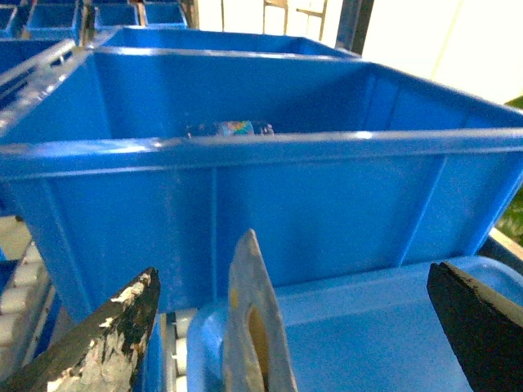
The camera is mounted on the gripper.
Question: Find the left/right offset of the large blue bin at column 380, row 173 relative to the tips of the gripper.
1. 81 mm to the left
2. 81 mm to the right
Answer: 2.

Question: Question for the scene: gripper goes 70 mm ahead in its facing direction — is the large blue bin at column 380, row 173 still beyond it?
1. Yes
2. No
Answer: 1.

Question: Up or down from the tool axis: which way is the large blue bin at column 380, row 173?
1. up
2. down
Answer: 2.

